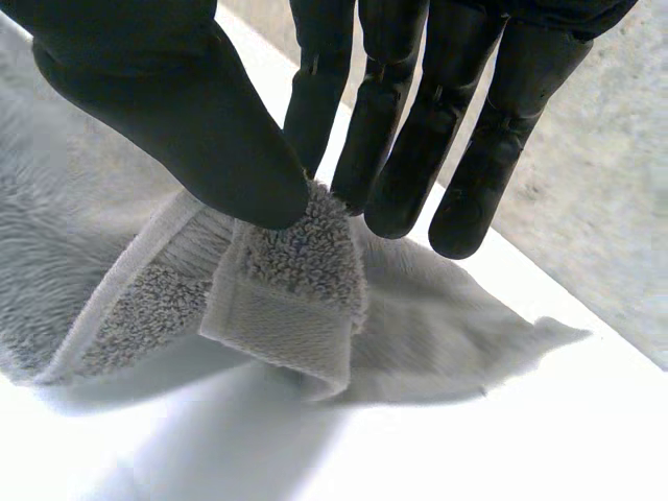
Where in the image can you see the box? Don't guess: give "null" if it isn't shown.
null

